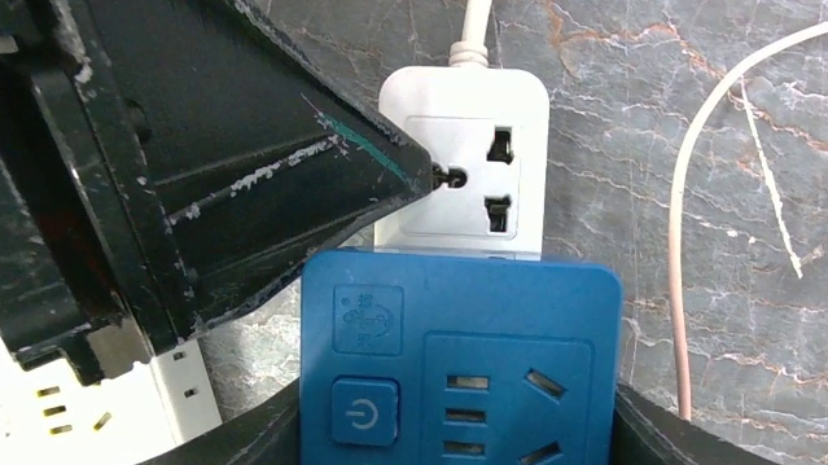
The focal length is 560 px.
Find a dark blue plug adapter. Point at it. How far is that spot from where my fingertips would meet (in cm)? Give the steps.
Where the fingertips would meet: at (459, 370), depth ≈ 15.0 cm
Dark blue plug adapter: at (458, 347), depth ≈ 10.2 cm
Forward = object depth - fingertip depth = 10.2 - 15.0 = -4.8 cm
Right of the fingertips ≈ 0.0 cm
Down from the fingertips ≈ -0.9 cm
Distance = sqrt(forward^2 + right^2 + down^2) = sqrt((-4.8)^2 + 0.0^2 + (-0.9)^2) = 4.9 cm
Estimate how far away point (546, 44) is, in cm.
18.4
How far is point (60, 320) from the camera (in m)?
0.081
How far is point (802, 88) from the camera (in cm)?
18.2
